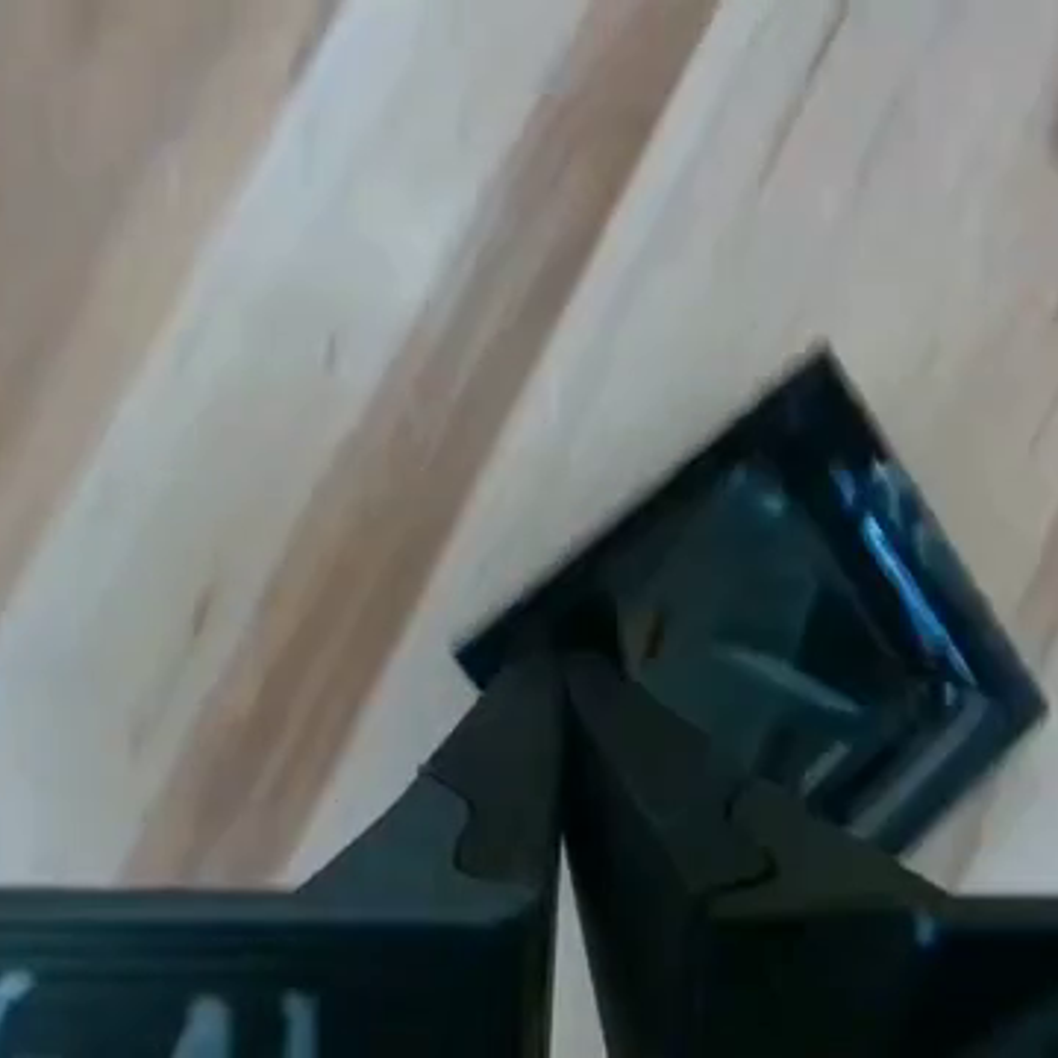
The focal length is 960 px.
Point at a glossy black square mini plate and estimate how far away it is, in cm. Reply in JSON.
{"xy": [774, 592], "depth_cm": 12.0}
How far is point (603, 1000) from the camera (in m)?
0.08
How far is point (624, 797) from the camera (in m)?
0.07
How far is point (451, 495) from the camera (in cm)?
11.7
